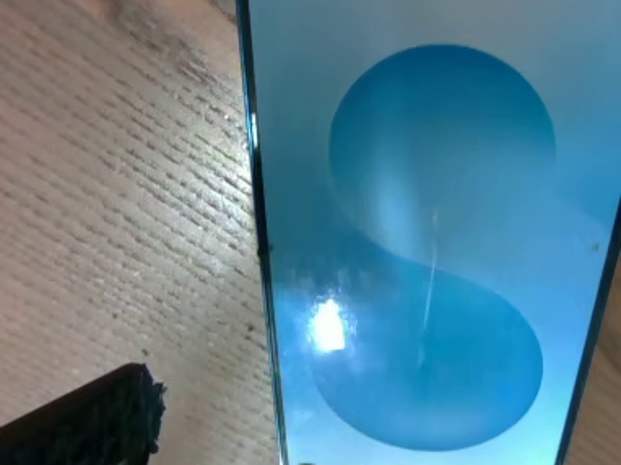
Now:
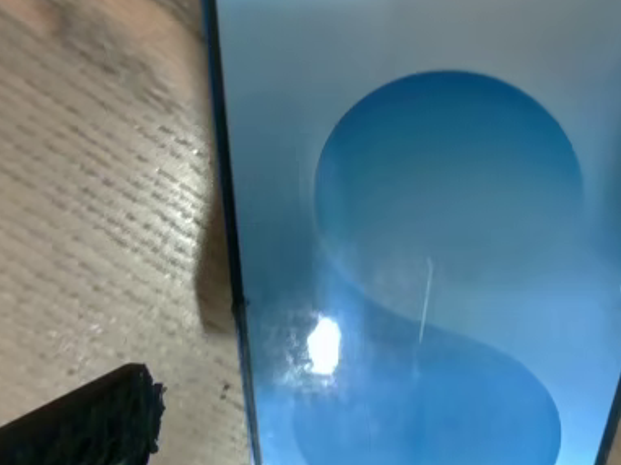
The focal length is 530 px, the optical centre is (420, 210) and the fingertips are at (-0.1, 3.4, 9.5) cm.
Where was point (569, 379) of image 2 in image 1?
[549, 314]
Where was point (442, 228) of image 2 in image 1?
[436, 181]
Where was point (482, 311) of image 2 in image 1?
[474, 254]
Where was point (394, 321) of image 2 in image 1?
[401, 265]
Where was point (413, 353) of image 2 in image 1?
[417, 295]
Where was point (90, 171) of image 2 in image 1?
[135, 135]
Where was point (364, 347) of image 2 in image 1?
[375, 290]
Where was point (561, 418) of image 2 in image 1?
[542, 351]
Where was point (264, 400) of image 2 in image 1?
[285, 343]
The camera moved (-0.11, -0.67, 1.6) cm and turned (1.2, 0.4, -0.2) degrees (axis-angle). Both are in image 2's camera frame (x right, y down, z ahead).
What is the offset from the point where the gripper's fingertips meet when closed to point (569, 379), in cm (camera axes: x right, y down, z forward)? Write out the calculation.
In image 1: (549, 314)
Lens distortion: small
With the camera's turn undone = (549, 314) rotated by (-1.2, -0.4, 0.2) degrees = (545, 326)
Shift in y = 326 - 379 = -53 px
Pixels from centre = 326 - 210 = 116 px
Depth = (focal length * move down - pixels from centre * move ahead) / shift = (530 * (-0.67) - 116 * 1.6) / (-53) = (-355.1 - 185.6) / (-53) = -540.7 / (-53) = 10.2 cm
Right of the camera = (x - centre x) * depth / focal length = (569 - 420) * 10.2 / 530 = 2.9 cm
Down from the camera = (y - centre y) * depth / focal length = (379 - 210) * 10.2 / 530 = 3.3 cm
Offset = (right, down, depth) - fingertips = (2.9, 3.3, 10.2) - (-0.1, 3.4, 9.5) = (3.0, -0.1, 0.7) cm
Is that point where the fingertips would close? maybe
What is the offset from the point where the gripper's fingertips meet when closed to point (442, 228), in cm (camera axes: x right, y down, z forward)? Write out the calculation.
In image 1: (436, 181)
Lens distortion: small
With the camera's turn undone = (436, 181) rotated by (-1.2, -0.4, 0.2) degrees = (432, 192)
Shift in y = 192 - 228 = -36 px
Pixels from centre = 192 - 210 = -18 px
Depth = (focal length * move down - pixels from centre * move ahead) / shift = (530 * (-0.67) - (-18) * 1.6) / (-36) = (-355.1 - (-28.8)) / (-36) = -326.3 / (-36) = 9.1 cm
Right of the camera = (x - centre x) * depth / focal length = (442 - 420) * 9.1 / 530 = 0.4 cm
Down from the camera = (y - centre y) * depth / focal length = (228 - 210) * 9.1 / 530 = 0.3 cm
Offset = (right, down, depth) - fingertips = (0.4, 0.3, 9.1) - (-0.1, 3.4, 9.5) = (0.5, -3.1, -0.4) cm
Is that point where the fingertips would close? no
